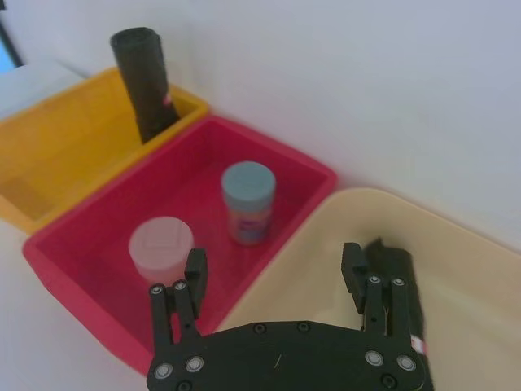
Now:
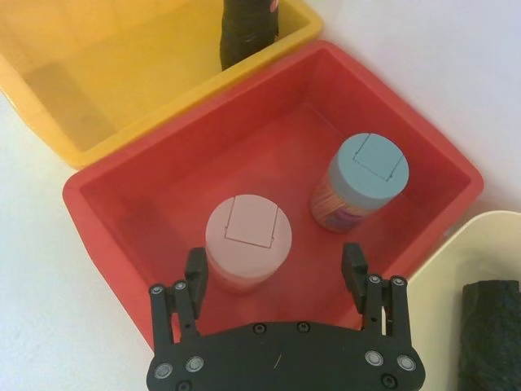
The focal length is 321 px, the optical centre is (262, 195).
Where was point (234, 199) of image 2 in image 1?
[149, 222]
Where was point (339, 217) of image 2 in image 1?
[244, 228]
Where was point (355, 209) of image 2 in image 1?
[248, 216]
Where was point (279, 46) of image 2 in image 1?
[180, 124]
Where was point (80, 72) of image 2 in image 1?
[36, 179]
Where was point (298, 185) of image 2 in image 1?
[217, 219]
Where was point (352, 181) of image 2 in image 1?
[235, 193]
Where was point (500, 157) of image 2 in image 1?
[342, 157]
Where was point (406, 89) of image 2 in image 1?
[273, 131]
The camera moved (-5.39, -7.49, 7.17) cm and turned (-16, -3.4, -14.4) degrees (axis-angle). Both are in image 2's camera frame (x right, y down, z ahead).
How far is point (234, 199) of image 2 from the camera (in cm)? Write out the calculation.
Same point in image 1: (149, 222)
Lens distortion: small
Corrected for the turn = (149, 222) rotated by (16, 3.4, 14.4) degrees = (175, 106)
Parallax in y = 106 - 199 = -93 px
Pixels from centre = 106 - 195 = -89 px
Depth = (focal length * move down - pixels from centre * move ahead) / parallax = (321 * (-7.49) - (-89) * 7.17) / (-93) = (-2404.29 - (-638.13)) / (-93) = -1766.16 / (-93) = 19.0 cm
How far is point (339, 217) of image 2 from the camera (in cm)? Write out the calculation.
Same point in image 1: (244, 228)
Lens distortion: small
Corrected for the turn = (244, 228) rotated by (16, 3.4, 14.4) degrees = (267, 135)
Parallax in y = 135 - 217 = -82 px
Pixels from centre = 135 - 195 = -60 px
Depth = (focal length * move down - pixels from centre * move ahead) / parallax = (321 * (-7.49) - (-60) * 7.17) / (-82) = (-2404.29 - (-430.2)) / (-82) = -1974.09 / (-82) = 24.1 cm
